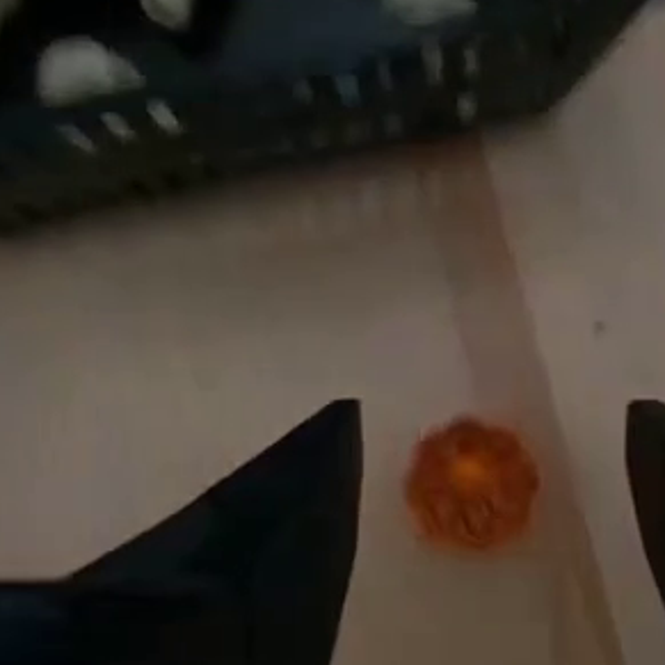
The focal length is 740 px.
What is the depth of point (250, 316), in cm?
14.8
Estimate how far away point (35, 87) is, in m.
0.159
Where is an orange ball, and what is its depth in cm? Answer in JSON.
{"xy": [471, 487], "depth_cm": 13.4}
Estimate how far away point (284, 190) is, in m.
0.155
